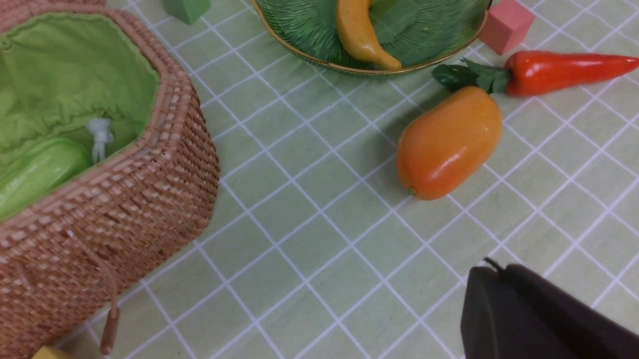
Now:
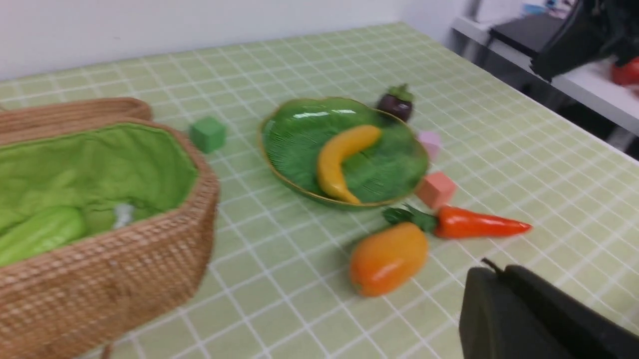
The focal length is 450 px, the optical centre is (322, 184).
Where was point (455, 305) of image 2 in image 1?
[539, 188]
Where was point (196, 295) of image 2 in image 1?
[212, 222]
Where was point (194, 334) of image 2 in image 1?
[217, 271]
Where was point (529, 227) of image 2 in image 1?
[636, 62]
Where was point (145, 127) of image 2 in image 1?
[75, 15]
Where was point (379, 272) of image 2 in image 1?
[436, 170]
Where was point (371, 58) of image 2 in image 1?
out of view
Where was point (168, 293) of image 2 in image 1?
[171, 234]
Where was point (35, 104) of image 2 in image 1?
out of view
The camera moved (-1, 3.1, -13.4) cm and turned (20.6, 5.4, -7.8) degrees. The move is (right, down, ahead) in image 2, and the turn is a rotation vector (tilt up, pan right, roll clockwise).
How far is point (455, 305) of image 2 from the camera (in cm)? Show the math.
In image 1: (539, 188)
Lens distortion: small
Corrected for the turn = (539, 188) rotated by (-20.6, -5.4, 7.8) degrees = (490, 383)
Shift in y = 383 - 305 = 78 px
Pixels from centre = 383 - 184 = 199 px
Depth = (focal length · move down - pixels from centre · move ahead) / shift = (450 · 3.1 - 199 · (-13.4)) / 78 = (1395 - (-2666.6)) / 78 = 4061.6 / 78 = 52.1 cm
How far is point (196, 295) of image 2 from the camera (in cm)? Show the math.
In image 1: (212, 222)
Lens distortion: small
Corrected for the turn = (212, 222) rotated by (-20.6, -5.4, 7.8) degrees = (135, 380)
Shift in y = 380 - 295 = 85 px
Pixels from centre = 380 - 184 = 196 px
Depth = (focal length · move down - pixels from centre · move ahead) / shift = (450 · 3.1 - 196 · (-13.4)) / 85 = (1395 - (-2626.4)) / 85 = 4021.4 / 85 = 47.3 cm
